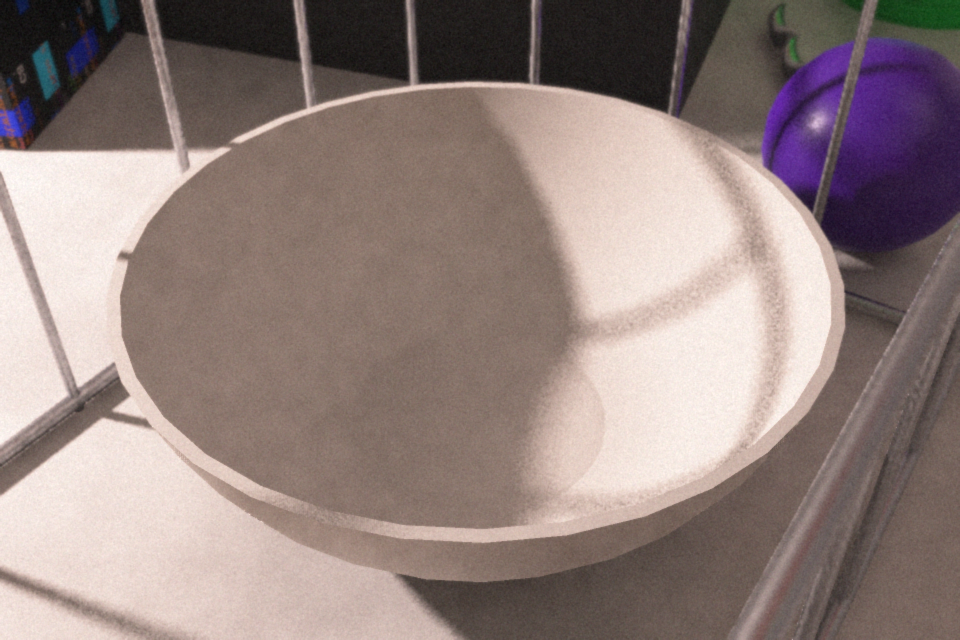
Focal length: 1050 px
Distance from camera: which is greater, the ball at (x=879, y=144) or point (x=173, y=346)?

the ball at (x=879, y=144)

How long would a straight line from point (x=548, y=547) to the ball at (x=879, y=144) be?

177 mm

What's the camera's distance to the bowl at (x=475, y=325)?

313 mm

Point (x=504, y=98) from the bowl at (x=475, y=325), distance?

68 mm

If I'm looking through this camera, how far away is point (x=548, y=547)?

190 mm

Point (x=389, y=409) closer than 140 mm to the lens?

nope

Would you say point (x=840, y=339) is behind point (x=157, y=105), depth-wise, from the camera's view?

nope

